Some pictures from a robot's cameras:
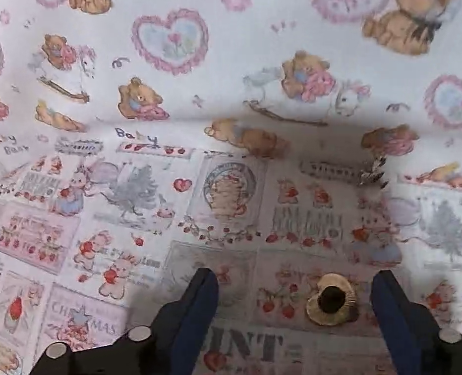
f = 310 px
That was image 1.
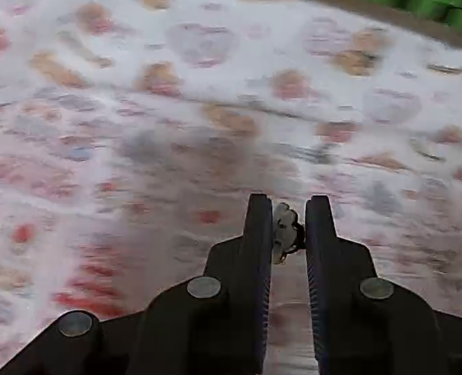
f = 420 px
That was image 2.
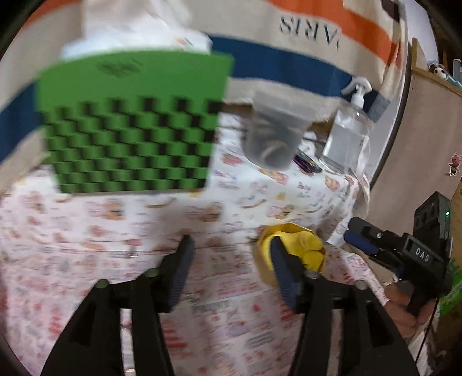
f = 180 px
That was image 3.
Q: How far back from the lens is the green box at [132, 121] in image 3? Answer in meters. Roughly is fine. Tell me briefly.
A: That's 0.12 metres.
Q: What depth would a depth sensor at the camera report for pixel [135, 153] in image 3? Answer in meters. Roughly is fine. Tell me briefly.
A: It's about 0.14 metres away.
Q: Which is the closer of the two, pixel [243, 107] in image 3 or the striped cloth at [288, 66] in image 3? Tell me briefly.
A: It's the striped cloth at [288, 66] in image 3.
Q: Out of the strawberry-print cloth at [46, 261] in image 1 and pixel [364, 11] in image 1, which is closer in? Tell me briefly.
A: It's pixel [364, 11] in image 1.
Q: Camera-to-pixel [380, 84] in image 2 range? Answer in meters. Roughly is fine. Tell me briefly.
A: 0.25 metres or so.
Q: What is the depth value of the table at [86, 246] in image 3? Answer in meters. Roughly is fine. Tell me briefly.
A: About 0.21 metres from the camera.
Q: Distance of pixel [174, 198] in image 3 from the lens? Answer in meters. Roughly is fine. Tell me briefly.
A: I'd say 0.20 metres.
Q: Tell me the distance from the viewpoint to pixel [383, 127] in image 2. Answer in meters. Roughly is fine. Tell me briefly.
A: Its depth is about 0.28 metres.
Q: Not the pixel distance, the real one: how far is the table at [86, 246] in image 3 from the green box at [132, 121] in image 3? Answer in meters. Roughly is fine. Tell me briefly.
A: I get 0.23 metres.
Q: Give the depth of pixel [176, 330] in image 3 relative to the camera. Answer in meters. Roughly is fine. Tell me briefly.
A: Approximately 0.16 metres.
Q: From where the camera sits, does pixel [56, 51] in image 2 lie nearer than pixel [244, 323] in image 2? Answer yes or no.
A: No
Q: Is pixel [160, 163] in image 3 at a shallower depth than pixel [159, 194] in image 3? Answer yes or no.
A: Yes
